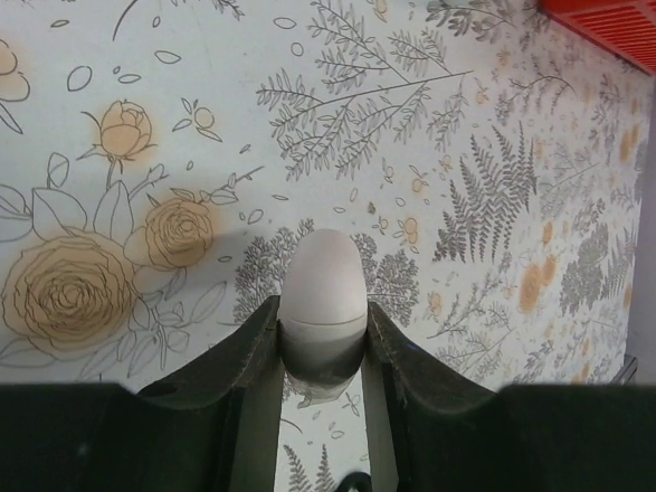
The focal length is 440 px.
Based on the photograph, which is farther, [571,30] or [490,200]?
[571,30]

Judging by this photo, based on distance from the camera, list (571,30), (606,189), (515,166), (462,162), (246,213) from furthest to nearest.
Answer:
(606,189), (571,30), (515,166), (462,162), (246,213)

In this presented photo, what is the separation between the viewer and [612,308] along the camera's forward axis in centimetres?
59.6

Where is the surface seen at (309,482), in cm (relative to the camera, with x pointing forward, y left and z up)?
(22.7, 1.0, -12.5)

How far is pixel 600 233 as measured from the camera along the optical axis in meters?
0.516

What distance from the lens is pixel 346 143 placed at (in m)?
0.216

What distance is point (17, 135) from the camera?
0.126m

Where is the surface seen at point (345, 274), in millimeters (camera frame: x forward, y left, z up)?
(115, -5, -8)

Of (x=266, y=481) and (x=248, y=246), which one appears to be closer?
(x=266, y=481)

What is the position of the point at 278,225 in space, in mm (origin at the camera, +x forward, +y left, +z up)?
(194, 22, 9)

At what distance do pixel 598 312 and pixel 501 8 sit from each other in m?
0.420

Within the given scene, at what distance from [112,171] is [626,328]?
0.764 metres

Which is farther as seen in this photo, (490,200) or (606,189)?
(606,189)

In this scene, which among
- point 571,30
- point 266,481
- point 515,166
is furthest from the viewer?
point 571,30

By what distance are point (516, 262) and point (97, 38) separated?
334 mm

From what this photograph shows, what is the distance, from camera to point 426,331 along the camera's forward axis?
28.5 centimetres

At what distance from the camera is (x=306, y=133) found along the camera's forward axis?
19.9 cm

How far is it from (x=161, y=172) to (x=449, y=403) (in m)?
0.129

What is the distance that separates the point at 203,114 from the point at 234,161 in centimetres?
2.1

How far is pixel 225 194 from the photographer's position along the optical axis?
0.572 ft

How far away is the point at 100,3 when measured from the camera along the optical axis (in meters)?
0.137

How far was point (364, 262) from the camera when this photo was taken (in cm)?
23.6

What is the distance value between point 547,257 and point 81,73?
39.9 cm
